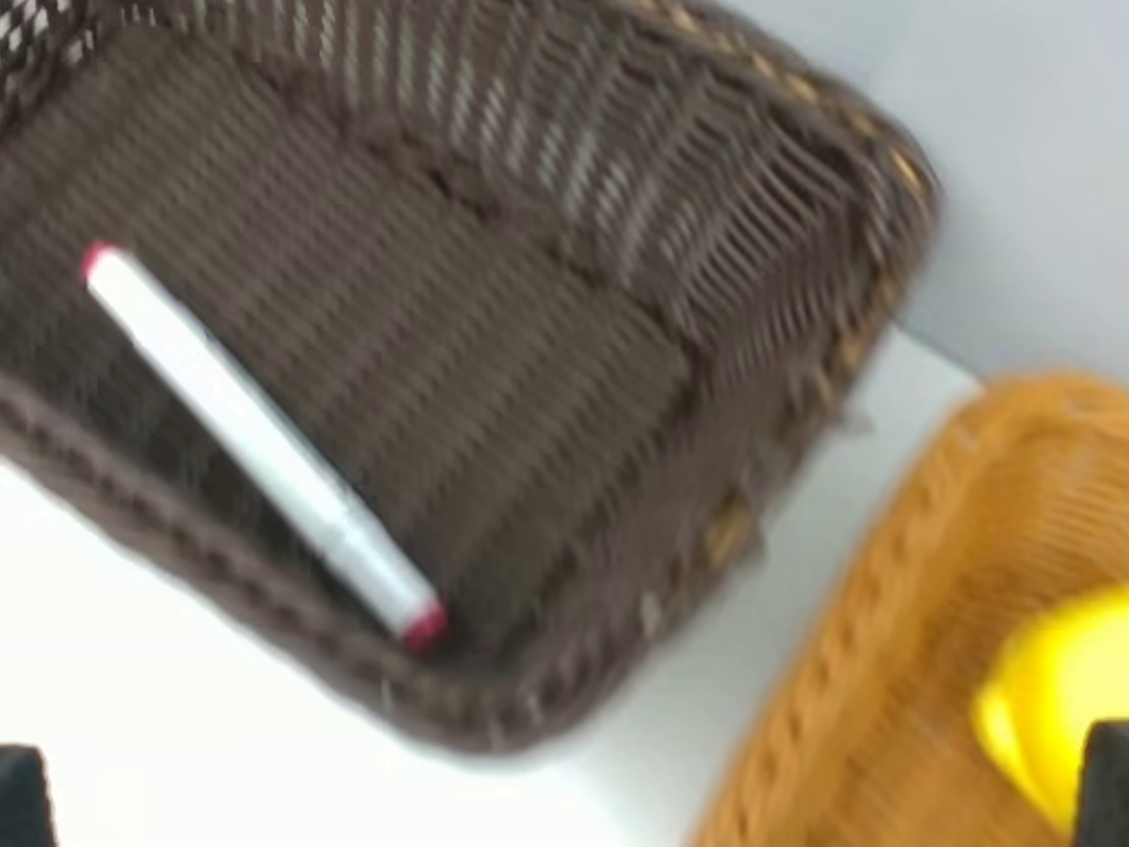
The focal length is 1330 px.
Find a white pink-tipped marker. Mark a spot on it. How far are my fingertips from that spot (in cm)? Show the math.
Where the fingertips would meet: pixel (570, 805), depth ≈ 12.0 cm
White pink-tipped marker: pixel (260, 442), depth ≈ 39.1 cm
Ahead = object depth − fingertip depth = 39.1 − 12.0 = 27.1 cm
Right of the fingertips ≈ -8.0 cm
Down from the fingertips ≈ -3.6 cm
Straight-line distance = √(ahead² + right² + down²) = √(27.1² + (-8.0)² + (-3.6)²) = 28.5 cm
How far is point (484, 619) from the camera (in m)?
0.392
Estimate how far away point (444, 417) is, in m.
0.417
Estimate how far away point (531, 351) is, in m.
0.429
